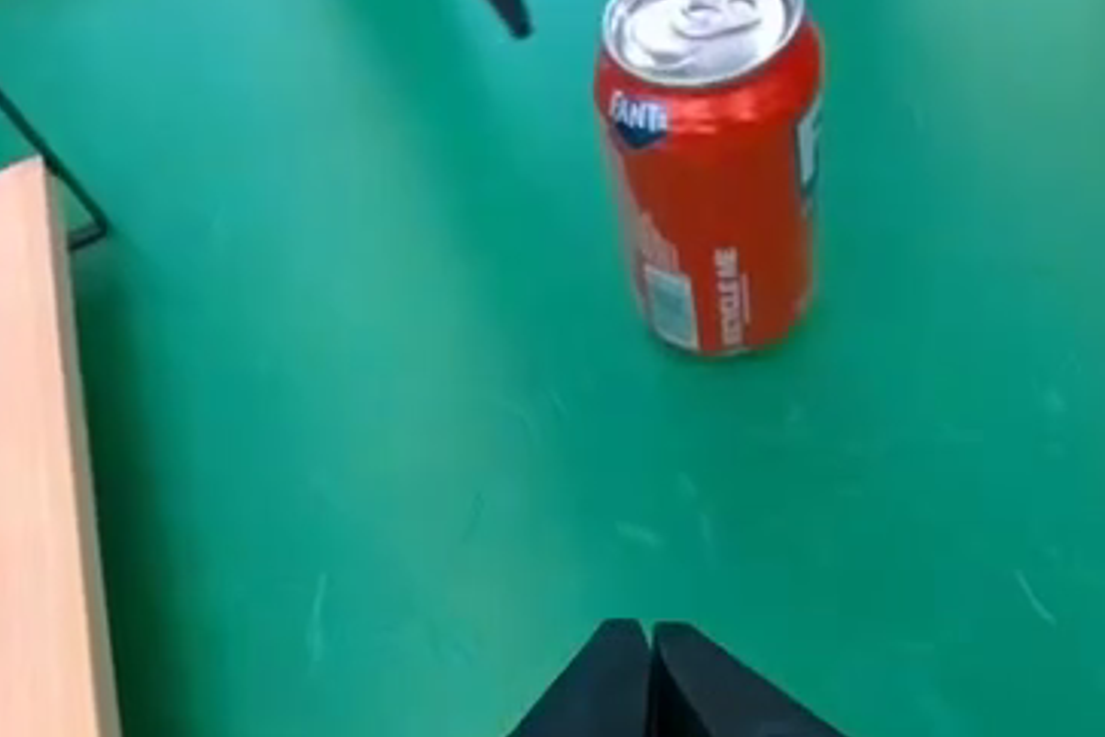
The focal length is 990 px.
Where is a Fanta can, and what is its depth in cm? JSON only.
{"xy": [713, 150], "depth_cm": 26.8}
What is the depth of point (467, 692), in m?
0.312
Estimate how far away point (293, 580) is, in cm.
34.8
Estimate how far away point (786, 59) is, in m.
0.259
